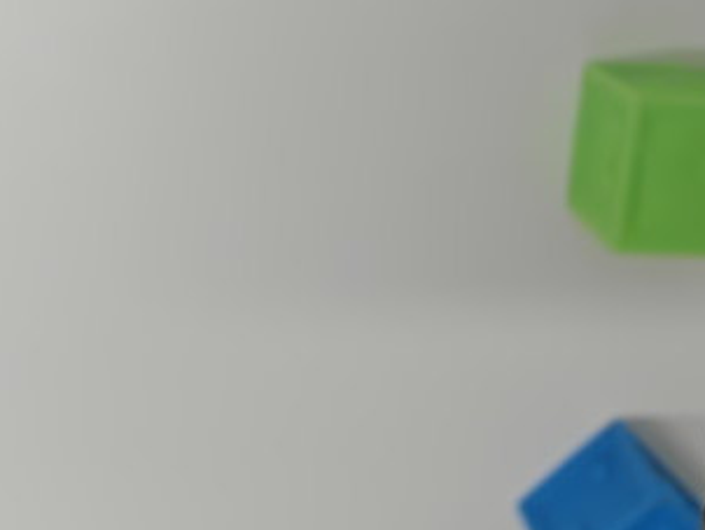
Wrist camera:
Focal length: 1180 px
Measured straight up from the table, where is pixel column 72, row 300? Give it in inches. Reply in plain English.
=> It's 0.0 inches up.
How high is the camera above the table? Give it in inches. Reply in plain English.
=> It's 16.8 inches up.
